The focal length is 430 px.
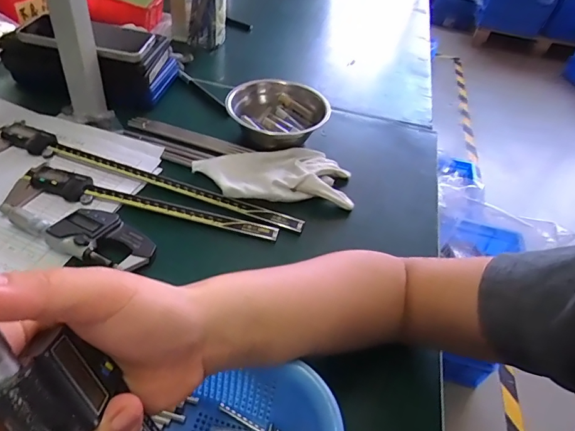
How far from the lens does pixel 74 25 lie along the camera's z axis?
0.448 meters

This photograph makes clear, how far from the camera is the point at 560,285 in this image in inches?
9.50

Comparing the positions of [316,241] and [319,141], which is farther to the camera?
[319,141]

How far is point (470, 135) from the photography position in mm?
1898

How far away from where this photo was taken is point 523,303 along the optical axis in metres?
0.253

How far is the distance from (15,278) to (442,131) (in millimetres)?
1904

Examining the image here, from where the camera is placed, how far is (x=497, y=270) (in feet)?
0.892

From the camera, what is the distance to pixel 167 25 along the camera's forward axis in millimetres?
732

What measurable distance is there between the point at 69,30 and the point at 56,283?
0.407 metres

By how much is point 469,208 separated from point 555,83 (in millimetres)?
1590

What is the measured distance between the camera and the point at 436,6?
8.245 ft

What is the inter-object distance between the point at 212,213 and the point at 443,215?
0.749 meters

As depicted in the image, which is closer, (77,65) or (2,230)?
(2,230)

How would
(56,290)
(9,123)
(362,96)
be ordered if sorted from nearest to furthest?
(56,290), (9,123), (362,96)

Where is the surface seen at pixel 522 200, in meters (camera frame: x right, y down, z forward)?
(1.029, -0.068, 1.942)

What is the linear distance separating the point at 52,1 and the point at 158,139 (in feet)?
0.586

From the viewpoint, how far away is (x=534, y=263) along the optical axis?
0.262m

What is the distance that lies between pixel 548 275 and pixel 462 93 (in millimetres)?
2114

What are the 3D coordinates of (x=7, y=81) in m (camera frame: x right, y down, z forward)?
(-0.394, -0.189, 0.580)

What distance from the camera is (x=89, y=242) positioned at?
379 mm

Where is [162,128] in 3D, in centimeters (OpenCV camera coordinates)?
(-16.0, -11.2, 53.9)

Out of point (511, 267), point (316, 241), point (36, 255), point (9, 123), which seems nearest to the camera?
point (511, 267)

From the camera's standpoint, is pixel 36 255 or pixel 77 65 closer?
pixel 36 255
